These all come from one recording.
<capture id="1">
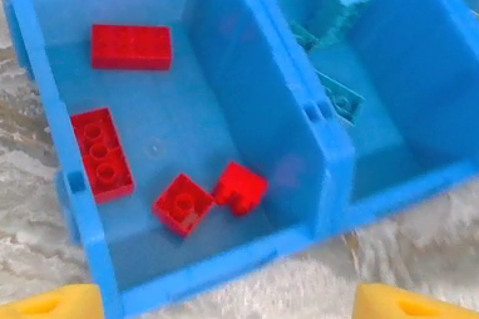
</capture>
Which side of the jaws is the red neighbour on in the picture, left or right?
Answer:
left
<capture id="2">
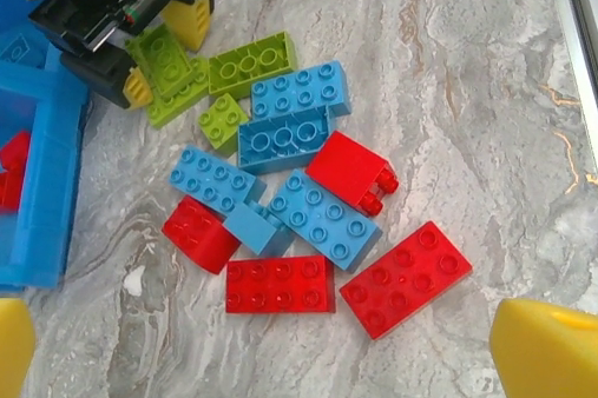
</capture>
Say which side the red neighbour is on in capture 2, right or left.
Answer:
right
